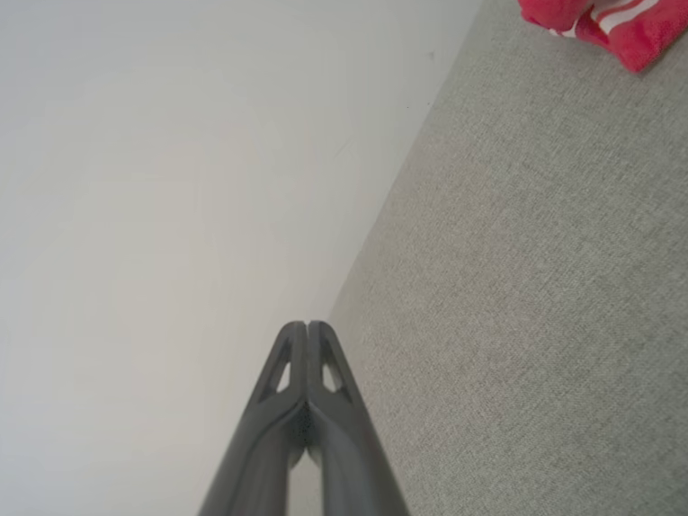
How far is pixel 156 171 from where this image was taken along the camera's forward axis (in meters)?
0.561

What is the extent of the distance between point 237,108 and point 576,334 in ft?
1.592

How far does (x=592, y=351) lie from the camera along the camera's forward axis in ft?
0.566

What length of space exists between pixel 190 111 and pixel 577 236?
485 millimetres

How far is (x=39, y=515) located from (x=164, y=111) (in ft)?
2.643

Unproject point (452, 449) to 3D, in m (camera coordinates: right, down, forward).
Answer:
(0.053, 0.095, 0.224)

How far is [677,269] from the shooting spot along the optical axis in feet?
0.500

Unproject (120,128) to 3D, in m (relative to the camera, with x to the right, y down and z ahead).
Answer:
(-0.281, -0.164, 0.529)

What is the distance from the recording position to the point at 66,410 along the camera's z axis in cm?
69.3

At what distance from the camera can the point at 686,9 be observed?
16.7 cm

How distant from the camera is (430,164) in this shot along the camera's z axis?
34.1 cm

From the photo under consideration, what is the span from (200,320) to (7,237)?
0.946 ft

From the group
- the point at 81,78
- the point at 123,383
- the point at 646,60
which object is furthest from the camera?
the point at 123,383

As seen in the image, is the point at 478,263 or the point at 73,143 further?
the point at 73,143

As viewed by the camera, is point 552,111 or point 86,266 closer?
point 552,111

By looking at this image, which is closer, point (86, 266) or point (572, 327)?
point (572, 327)

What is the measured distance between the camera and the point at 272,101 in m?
0.554

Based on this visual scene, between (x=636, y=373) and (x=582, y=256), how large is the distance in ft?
0.165

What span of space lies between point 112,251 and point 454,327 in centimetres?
51.9

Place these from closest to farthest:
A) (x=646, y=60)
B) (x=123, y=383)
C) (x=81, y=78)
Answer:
(x=646, y=60) < (x=81, y=78) < (x=123, y=383)

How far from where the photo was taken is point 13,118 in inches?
19.54

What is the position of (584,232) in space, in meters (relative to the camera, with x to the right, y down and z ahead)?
(0.098, -0.011, 0.190)

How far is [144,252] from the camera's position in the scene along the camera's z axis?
1.985ft
